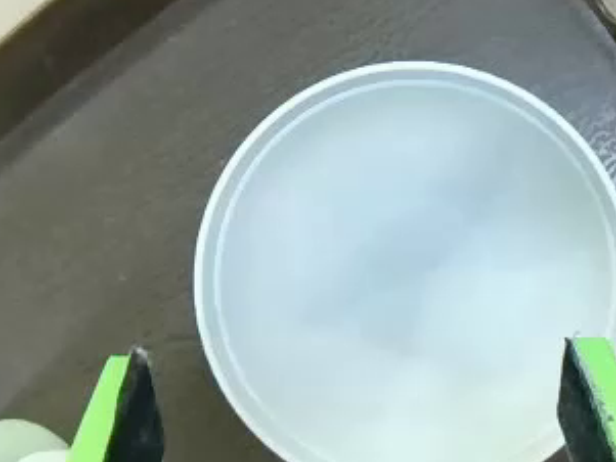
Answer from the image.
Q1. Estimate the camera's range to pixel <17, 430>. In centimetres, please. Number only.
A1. 23.8

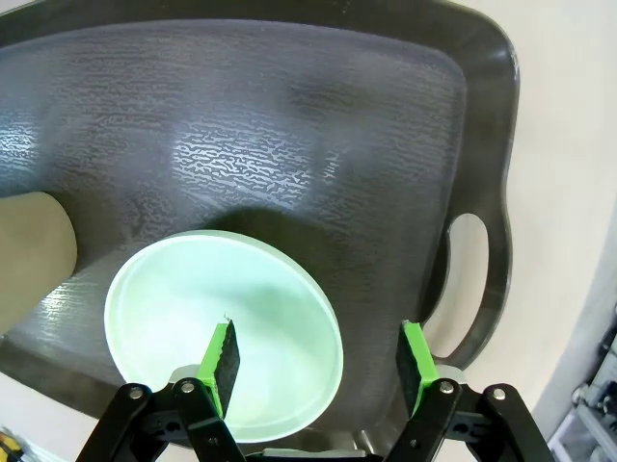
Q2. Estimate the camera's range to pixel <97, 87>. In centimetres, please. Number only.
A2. 16.3

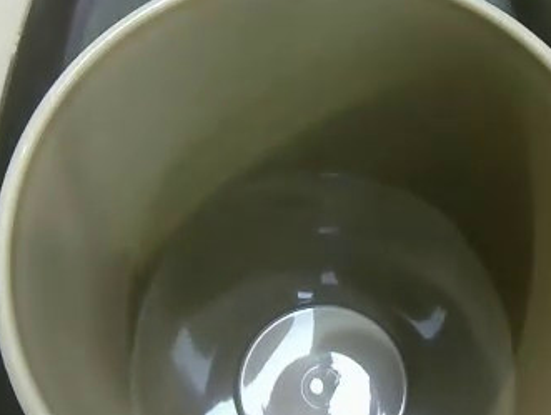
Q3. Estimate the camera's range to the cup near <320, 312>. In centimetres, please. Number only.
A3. 16.7

